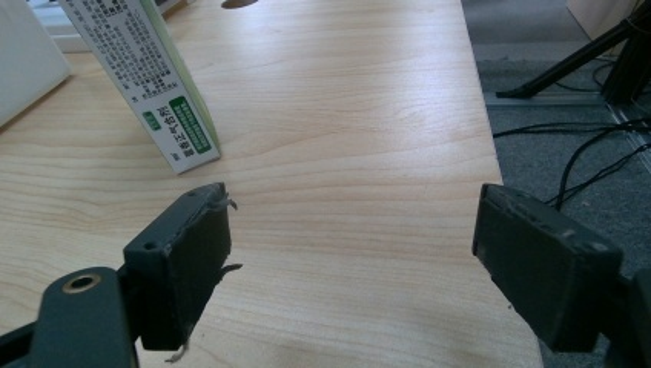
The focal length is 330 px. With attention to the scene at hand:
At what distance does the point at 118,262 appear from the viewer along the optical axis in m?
0.152

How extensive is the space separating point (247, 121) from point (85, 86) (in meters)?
0.186

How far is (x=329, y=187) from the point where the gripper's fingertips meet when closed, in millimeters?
58

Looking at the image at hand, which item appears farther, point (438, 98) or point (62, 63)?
point (62, 63)

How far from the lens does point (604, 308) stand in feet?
0.201

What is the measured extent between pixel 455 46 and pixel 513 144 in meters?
0.998

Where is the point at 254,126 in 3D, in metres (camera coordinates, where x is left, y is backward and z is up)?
(0.046, -0.216, 0.037)

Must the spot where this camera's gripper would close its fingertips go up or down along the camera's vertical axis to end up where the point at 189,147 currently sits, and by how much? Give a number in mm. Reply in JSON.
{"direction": "up", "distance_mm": 27}

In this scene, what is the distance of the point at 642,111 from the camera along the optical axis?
1.124m

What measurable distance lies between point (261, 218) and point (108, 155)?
12.9 cm

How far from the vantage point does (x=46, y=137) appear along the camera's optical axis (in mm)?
245

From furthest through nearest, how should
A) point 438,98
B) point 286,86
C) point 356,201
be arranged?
point 286,86
point 438,98
point 356,201

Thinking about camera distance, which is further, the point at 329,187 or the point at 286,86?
the point at 286,86

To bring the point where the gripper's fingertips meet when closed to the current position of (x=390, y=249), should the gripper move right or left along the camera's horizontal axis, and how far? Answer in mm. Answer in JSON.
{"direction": "right", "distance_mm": 19}

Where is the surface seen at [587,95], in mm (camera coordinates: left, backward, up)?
(-961, -1212, 322)

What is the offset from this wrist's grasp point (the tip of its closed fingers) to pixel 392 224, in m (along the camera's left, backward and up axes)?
(-0.021, -0.036, -0.012)

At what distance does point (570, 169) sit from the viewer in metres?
0.996

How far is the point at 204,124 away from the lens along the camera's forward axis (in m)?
0.184

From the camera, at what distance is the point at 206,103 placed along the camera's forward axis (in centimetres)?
24.5

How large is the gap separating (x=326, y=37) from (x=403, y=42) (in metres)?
0.070

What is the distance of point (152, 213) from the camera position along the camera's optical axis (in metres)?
0.174

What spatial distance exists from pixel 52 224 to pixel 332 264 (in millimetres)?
156

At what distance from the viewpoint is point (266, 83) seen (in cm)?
25.4

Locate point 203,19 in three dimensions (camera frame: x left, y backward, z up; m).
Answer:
(0.139, -0.380, 0.189)

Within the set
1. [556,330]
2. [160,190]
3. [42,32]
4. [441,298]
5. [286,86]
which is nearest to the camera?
[556,330]

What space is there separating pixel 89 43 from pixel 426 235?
0.168 m

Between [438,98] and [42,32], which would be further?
[42,32]
